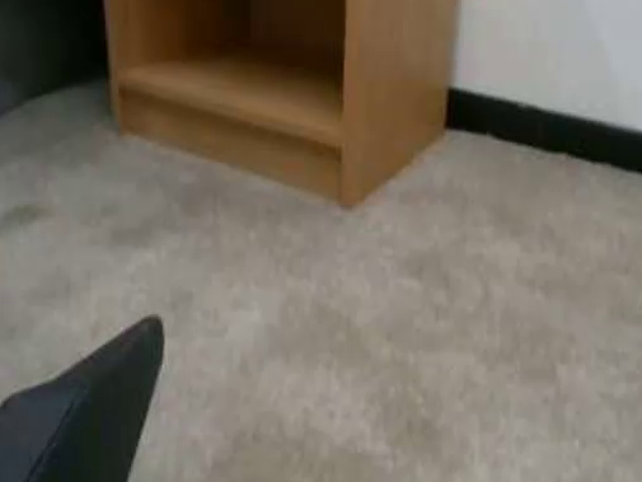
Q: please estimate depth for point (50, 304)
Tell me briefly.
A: In this image, the depth of point (50, 304) is roughly 57.6 cm.
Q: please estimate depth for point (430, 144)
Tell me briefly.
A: In this image, the depth of point (430, 144) is roughly 92.4 cm.
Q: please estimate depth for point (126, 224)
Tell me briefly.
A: In this image, the depth of point (126, 224) is roughly 70.6 cm.
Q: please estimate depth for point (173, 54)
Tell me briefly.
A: In this image, the depth of point (173, 54) is roughly 97.5 cm.
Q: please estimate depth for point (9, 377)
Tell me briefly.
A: In this image, the depth of point (9, 377) is roughly 49.8 cm.
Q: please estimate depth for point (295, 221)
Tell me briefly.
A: In this image, the depth of point (295, 221) is roughly 71.7 cm.
